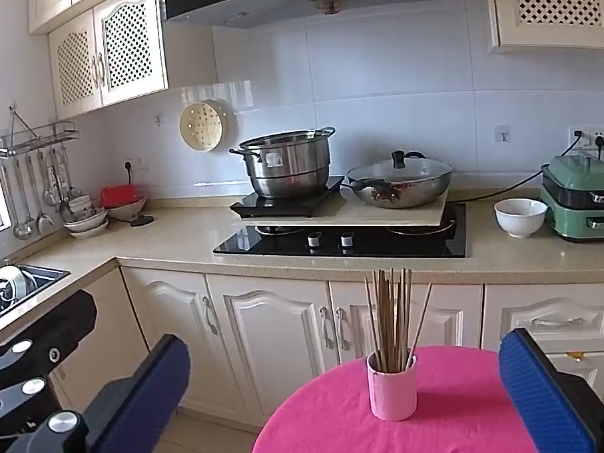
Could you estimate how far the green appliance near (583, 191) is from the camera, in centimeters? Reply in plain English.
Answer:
The depth of the green appliance near (583, 191) is 94.9 cm.
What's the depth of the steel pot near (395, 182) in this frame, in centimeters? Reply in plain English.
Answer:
Seen from the camera, the steel pot near (395, 182) lies at a depth of 111.8 cm.
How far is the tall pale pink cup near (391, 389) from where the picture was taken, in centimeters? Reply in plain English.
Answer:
Along the camera's viewing axis, the tall pale pink cup near (391, 389) is 62.2 cm out.
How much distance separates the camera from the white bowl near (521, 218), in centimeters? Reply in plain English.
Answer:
From the viewpoint of this photo, the white bowl near (521, 218) is 105.2 cm away.
